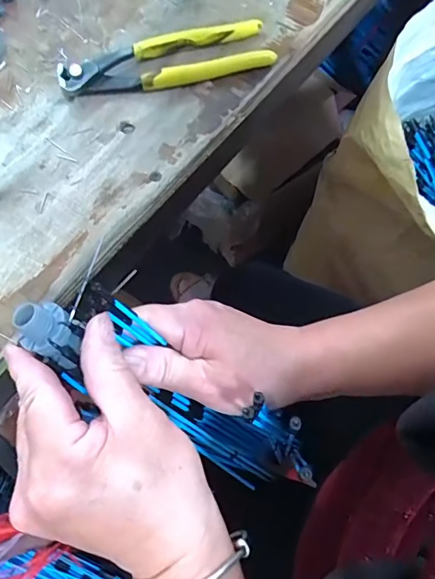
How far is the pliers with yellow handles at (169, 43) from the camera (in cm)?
36.0
